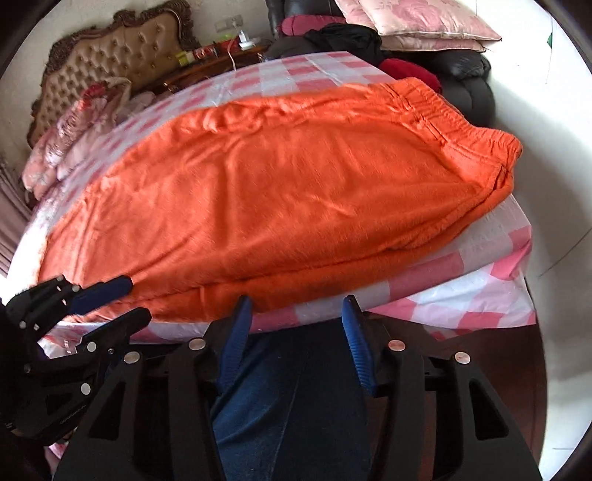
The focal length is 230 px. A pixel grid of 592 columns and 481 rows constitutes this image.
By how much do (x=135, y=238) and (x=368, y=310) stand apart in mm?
202

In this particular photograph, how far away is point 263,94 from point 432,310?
36.3 cm

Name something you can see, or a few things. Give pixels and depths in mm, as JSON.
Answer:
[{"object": "pink-checked table", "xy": [481, 259], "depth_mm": 118}, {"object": "orange pants", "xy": [281, 192], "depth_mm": 160}]

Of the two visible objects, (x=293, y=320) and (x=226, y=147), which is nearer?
(x=293, y=320)

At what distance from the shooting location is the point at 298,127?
0.650 ft

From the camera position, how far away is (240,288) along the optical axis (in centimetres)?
13.1

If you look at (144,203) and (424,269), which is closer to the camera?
(424,269)

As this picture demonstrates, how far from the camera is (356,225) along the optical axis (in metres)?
0.128

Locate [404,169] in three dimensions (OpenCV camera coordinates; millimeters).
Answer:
(79, -57, 148)

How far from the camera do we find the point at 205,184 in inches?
7.19

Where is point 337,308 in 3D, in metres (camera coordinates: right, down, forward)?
(0.024, 0.036, 0.128)

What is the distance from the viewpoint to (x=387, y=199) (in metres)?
0.134

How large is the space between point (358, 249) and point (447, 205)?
0.216 ft

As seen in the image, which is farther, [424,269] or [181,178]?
[181,178]

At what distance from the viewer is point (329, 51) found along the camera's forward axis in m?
0.546

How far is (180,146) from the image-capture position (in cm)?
23.1

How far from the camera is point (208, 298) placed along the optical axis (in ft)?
0.430

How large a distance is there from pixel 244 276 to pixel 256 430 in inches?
5.65
